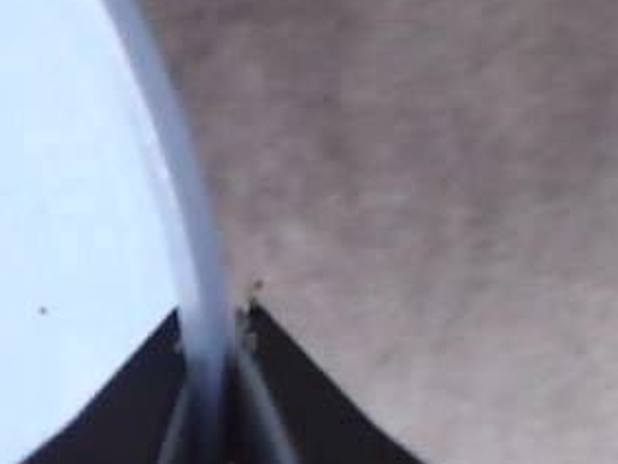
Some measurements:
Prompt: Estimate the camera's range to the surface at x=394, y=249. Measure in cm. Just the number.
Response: 25.7

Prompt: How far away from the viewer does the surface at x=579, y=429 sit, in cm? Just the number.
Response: 23.9

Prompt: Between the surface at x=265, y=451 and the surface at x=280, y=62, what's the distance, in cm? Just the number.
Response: 18.1

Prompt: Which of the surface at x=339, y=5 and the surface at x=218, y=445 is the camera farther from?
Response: surface at x=339, y=5

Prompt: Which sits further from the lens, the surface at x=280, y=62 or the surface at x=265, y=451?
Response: surface at x=280, y=62

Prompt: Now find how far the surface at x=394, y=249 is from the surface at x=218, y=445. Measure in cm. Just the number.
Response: 14.6

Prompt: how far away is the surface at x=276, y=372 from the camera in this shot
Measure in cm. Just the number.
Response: 11.0

